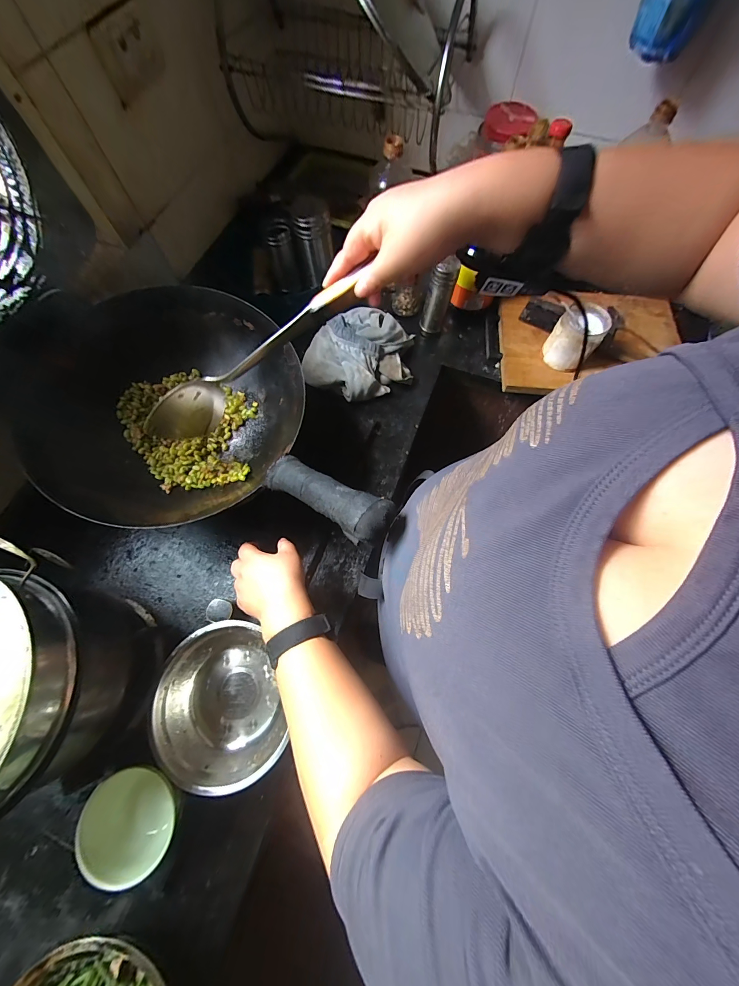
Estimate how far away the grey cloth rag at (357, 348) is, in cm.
68.0
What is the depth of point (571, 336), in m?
0.617
